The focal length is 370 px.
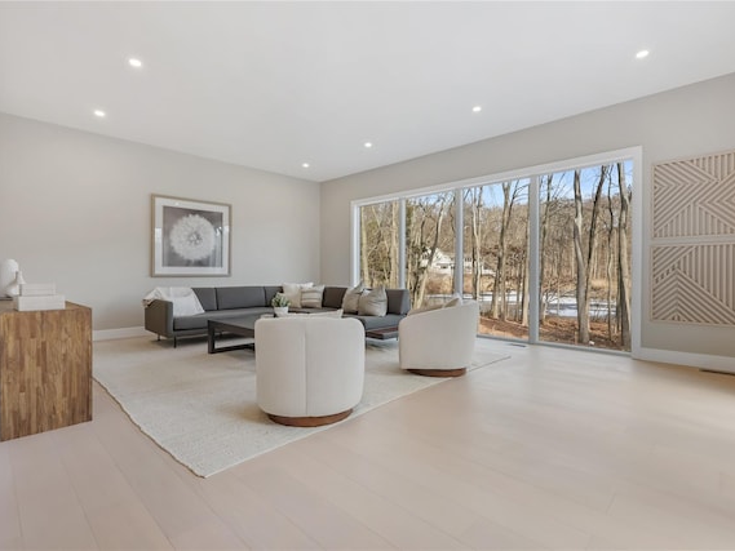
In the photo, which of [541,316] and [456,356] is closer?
[456,356]

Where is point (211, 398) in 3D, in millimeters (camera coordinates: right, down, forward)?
(-1191, 936, 2841)

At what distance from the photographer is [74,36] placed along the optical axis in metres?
3.03

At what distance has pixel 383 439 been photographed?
219cm

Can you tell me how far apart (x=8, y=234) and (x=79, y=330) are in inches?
134

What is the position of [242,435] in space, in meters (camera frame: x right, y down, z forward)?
(-0.74, 0.95, 2.21)

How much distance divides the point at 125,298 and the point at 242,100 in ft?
11.0

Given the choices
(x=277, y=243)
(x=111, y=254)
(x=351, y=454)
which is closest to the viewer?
(x=351, y=454)

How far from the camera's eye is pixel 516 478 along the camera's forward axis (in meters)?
1.79

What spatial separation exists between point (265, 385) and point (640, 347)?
4166 mm

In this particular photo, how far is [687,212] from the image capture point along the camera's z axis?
3910mm

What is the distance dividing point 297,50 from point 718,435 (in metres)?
4.16

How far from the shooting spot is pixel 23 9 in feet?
8.93

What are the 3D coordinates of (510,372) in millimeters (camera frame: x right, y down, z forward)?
(1421, 958, 3679)

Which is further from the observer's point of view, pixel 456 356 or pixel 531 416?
pixel 456 356

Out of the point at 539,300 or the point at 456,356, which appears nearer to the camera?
the point at 456,356

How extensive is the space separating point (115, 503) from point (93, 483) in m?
0.25

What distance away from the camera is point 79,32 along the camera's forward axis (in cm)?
298

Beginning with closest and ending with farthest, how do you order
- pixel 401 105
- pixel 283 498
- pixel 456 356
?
pixel 283 498 → pixel 456 356 → pixel 401 105

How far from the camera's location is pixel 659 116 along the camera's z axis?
13.4ft

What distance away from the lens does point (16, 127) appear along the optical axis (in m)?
4.56

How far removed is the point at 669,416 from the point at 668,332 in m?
1.93

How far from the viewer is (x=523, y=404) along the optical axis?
278 cm
